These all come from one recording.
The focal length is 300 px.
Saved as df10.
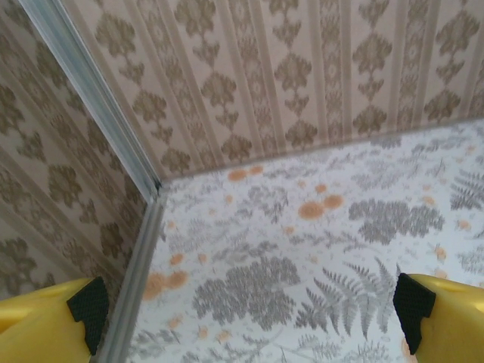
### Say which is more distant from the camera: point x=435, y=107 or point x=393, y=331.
Point x=435, y=107.

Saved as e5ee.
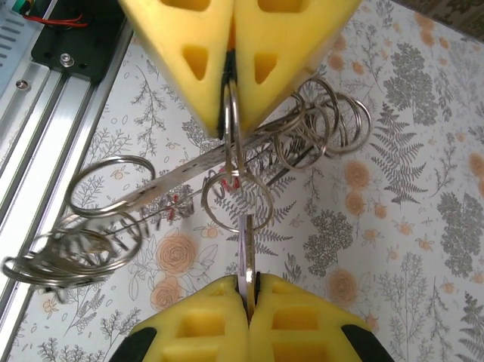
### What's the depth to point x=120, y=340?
10.4 inches.

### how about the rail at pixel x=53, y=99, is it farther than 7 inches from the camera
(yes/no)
Yes.

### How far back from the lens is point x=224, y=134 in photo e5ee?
2.7 inches.

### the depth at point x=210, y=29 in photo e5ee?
2.3 inches.

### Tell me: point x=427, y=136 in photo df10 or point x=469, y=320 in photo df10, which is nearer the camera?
Point x=469, y=320 in photo df10.

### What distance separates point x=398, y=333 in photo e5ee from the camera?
13.7 inches.

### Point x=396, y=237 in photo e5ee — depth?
15.2 inches.

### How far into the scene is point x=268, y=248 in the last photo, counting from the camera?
13.0 inches.

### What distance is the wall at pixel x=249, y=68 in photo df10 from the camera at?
21.1 inches.

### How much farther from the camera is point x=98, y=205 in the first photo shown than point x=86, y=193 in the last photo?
8.8 inches.

